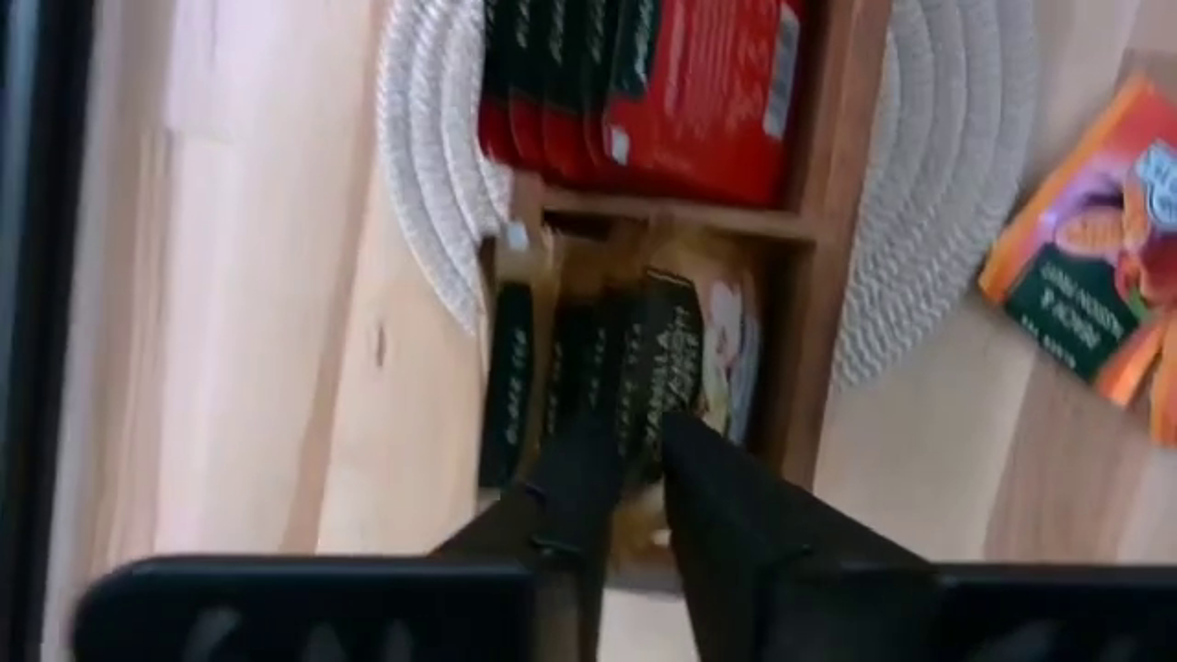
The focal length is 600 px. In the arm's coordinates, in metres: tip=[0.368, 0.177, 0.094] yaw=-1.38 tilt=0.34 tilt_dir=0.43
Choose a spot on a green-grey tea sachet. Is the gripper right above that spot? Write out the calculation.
Green-grey tea sachet: pixel (666, 350)
Where the gripper would land: (647, 440)
Gap right in the picture: about 0.004 m
Gap up in the picture: about 0.017 m
Picture right, in the arm's axes = (cos(yaw), sin(yaw)) = (cos(-1.38), sin(-1.38)) = (0.190, -0.982)
Picture up, in the arm's axes = (-sin(yaw), cos(yaw)) = (0.982, 0.190)
Move = gap right * picture right + gap up * picture up = 0.004 * (0.190, -0.982) + 0.017 * (0.982, 0.190) = (0.017, -0.001) m
Goal = tip + move = (0.368, 0.177) + (0.017, -0.001) = (0.385, 0.176) m
Distance to move = sqrt(0.017^2 + (-0.001)^2) = 0.017 m
Lined up (within 0.02 m)? 0.017 < 0.02, so yes
